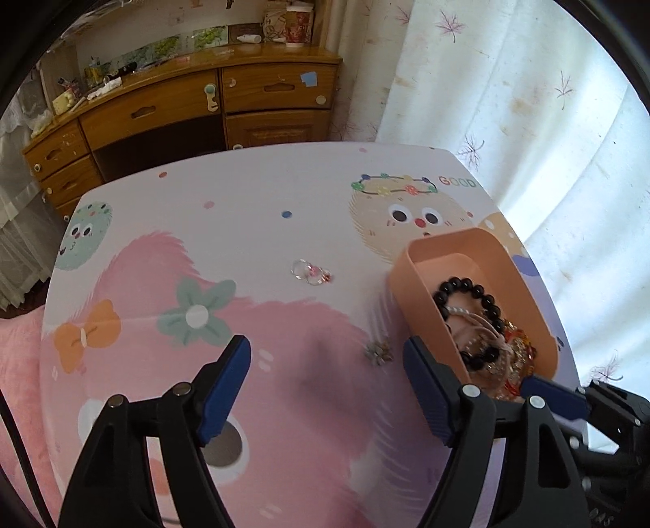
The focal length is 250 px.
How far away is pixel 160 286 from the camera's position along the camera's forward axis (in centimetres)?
19.9

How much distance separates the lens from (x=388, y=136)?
44.8cm

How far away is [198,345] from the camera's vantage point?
17.9 centimetres

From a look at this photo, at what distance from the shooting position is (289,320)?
0.201m

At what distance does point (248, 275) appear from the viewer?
21.6 centimetres

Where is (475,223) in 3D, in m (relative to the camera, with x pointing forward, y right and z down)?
(0.297, 0.211, -0.073)

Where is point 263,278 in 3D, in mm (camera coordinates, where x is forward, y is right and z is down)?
(217, -54, 2)

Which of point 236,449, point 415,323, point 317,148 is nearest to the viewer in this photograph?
point 236,449

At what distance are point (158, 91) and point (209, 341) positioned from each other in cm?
72.9

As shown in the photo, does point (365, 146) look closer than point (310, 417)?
No

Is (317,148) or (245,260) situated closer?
(245,260)

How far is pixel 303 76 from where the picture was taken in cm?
54.7

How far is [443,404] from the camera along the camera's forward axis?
0.217 feet

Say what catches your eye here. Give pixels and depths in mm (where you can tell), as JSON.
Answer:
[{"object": "white curtain", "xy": [507, 101]}, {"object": "peach tray", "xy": [422, 284], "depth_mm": 177}, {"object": "small silver flower brooch", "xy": [377, 352], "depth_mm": 195}]

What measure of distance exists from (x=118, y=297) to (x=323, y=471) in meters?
0.240

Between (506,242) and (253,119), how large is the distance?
731 millimetres

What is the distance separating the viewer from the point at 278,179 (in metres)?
0.287

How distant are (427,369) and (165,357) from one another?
0.193 metres
